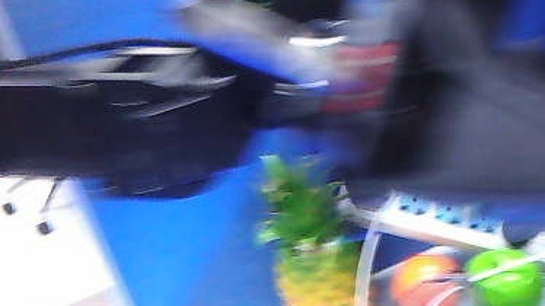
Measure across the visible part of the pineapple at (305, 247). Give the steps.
Actual size ~ 8.5 cm
Opposite edges: (276, 246), (358, 249)
Size in pixels = sqrt((358 - 276)**2 + (249 - 246)**2) = 82 px
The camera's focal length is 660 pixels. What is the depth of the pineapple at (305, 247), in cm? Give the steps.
Depth = focal length * actual size / size in pixels = 660 * 8.5 / 82 = 68.4 cm
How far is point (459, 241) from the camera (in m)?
0.716
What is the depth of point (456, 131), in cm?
17.4
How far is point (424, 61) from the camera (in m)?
0.184
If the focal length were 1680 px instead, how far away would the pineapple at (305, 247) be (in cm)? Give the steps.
Depth = focal length * actual size / size in pixels = 1680 * 8.5 / 82 = 174.1 cm
